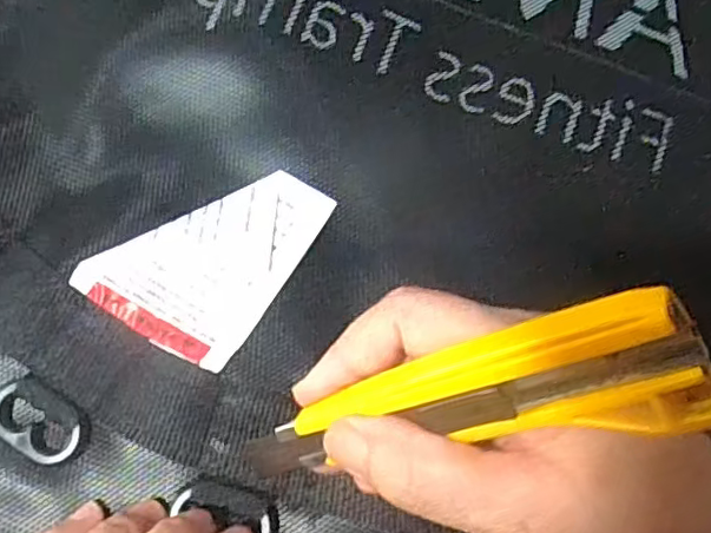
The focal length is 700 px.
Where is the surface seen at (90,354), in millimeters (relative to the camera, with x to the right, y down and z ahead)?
(-108, 36, 285)

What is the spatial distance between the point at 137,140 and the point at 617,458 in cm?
23.3

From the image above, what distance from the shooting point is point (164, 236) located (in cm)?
30.0

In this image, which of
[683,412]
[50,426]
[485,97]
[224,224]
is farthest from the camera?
[485,97]

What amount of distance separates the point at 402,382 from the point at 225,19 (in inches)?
7.70

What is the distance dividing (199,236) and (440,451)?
147 millimetres

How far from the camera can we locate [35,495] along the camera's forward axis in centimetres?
26.7

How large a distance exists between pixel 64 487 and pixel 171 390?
0.054 metres

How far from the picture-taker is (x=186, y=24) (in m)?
0.322

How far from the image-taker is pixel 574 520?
0.200m

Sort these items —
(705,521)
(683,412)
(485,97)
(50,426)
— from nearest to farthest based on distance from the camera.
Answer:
1. (683,412)
2. (705,521)
3. (50,426)
4. (485,97)

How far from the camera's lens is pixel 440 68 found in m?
0.332

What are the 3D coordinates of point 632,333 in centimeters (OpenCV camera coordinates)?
(6.6, 1.6, 17.0)

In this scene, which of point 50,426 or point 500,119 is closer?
point 50,426

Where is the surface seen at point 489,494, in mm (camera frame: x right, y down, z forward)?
(38, 65, 202)

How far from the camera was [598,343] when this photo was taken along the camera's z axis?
6.92 inches

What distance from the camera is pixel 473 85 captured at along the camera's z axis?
331 millimetres

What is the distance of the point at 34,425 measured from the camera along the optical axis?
27.3 centimetres

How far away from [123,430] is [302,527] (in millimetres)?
80

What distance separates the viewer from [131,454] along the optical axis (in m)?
0.274

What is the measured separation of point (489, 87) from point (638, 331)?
0.621 feet

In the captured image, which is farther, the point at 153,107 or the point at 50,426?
the point at 153,107

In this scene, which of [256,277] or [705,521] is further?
[256,277]
